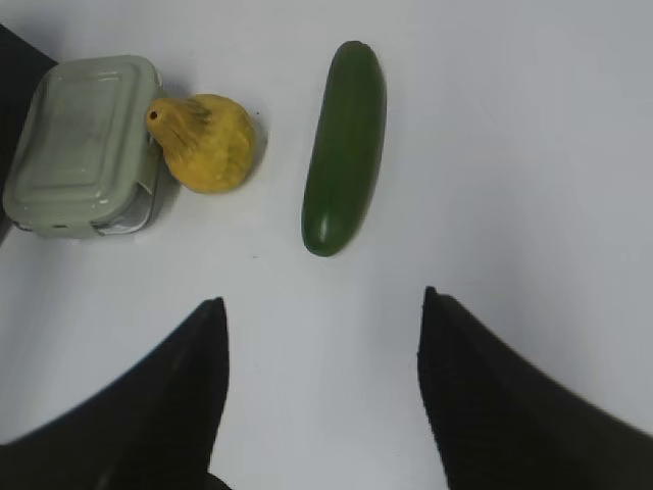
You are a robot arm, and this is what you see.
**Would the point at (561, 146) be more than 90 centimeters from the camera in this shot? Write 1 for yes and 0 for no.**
0

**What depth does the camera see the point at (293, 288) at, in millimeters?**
358 millimeters

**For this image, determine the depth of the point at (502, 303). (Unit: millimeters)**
328 millimeters

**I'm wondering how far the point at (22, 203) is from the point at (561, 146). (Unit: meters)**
0.384 meters

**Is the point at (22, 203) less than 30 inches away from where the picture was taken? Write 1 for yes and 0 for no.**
1

